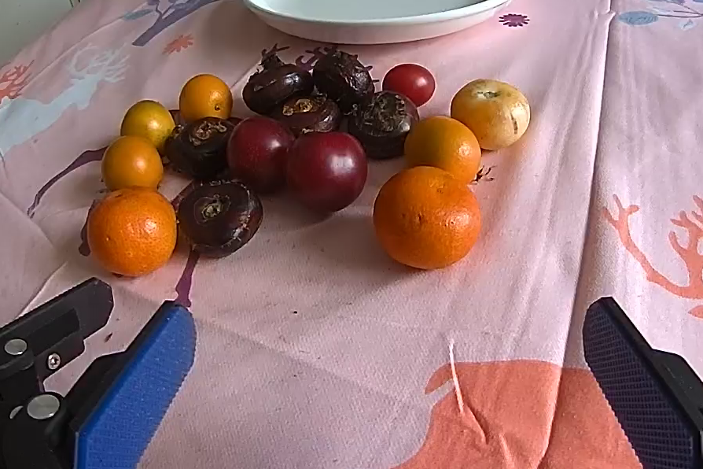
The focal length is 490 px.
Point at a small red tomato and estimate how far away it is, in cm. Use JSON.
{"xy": [412, 81], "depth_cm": 29.1}
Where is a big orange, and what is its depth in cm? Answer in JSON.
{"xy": [425, 216], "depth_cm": 19.2}
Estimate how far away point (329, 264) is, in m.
0.218
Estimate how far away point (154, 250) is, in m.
0.205
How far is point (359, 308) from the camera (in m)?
0.196
